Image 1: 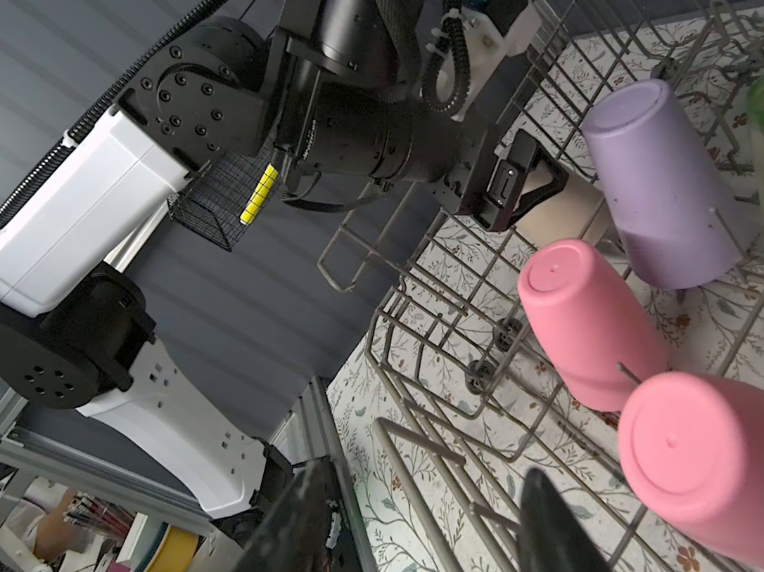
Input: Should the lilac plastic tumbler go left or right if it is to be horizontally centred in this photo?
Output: left
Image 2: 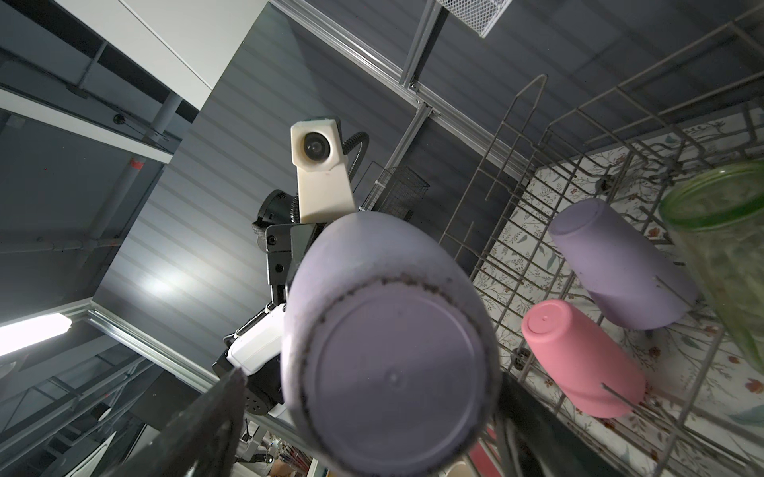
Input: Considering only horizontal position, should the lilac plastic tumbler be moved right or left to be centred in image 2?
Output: left
